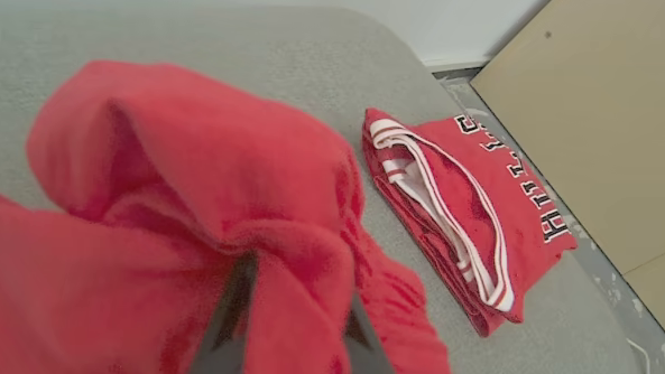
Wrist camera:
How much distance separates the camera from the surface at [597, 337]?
Its depth is about 49.7 centimetres.
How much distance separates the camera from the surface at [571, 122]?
Its depth is about 131.6 centimetres.
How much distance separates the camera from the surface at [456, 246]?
Its depth is about 40.2 centimetres.
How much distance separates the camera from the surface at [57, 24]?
Its depth is about 36.2 centimetres.
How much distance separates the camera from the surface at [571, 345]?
Its depth is about 46.1 centimetres.
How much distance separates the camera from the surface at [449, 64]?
Its depth is about 126.7 centimetres.
